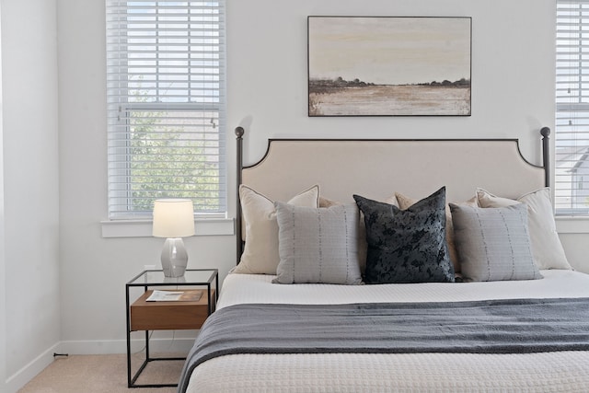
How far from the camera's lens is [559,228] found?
11.7 ft

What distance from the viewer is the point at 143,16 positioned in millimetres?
3461

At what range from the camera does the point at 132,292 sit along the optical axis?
3473 mm

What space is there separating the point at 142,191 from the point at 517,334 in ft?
8.10

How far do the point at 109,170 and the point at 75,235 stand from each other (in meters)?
0.46

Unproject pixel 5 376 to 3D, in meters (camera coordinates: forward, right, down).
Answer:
(2.76, -1.47, 0.92)

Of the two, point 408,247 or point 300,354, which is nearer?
point 300,354

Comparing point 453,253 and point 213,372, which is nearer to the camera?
point 213,372

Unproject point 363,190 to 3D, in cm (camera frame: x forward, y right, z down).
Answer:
(342, 44, -4)

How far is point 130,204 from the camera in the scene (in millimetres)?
3506

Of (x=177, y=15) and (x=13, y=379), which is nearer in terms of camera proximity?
(x=13, y=379)

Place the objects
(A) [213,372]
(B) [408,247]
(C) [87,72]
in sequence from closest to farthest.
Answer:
(A) [213,372] < (B) [408,247] < (C) [87,72]

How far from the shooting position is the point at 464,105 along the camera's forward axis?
3500 mm

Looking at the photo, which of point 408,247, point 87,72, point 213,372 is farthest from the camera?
point 87,72

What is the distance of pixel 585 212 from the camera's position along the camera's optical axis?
3.64 metres

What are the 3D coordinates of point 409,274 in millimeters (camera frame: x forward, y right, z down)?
(2729, 581, 393)

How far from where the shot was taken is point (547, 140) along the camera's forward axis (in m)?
3.49

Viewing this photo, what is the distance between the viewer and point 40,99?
3.17 metres

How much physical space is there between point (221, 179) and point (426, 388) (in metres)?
2.27

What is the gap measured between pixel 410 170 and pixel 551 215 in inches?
33.8

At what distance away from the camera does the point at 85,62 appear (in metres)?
3.42

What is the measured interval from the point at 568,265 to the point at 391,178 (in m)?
1.13

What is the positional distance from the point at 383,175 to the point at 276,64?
38.5 inches
